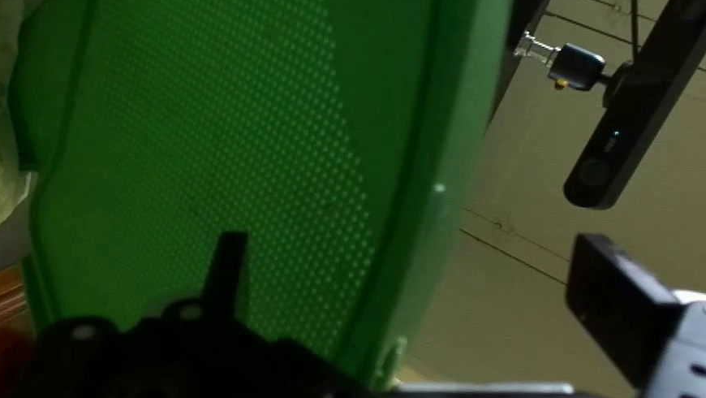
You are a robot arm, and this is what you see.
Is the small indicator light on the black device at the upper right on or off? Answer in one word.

On

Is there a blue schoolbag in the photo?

No, there is no blue schoolbag in view.

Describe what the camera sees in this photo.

A large green plastic object with a dotted or perforated surface fills much of the left and middle of the view. Dark gripper parts show along the bottom edge and at the lower right. At the upper right, a long black device is held on a mount in front of a pale surface with dark lines.

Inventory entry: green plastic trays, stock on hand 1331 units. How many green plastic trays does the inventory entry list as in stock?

1331 units

As seen in the photo, which lies farther from the camera: pixel (622,300) or the point located at (225,97)?

the point located at (225,97)

Please tell me the depth of pixel (60,192) as seen from the camera. I need it in inches.

9.2 in

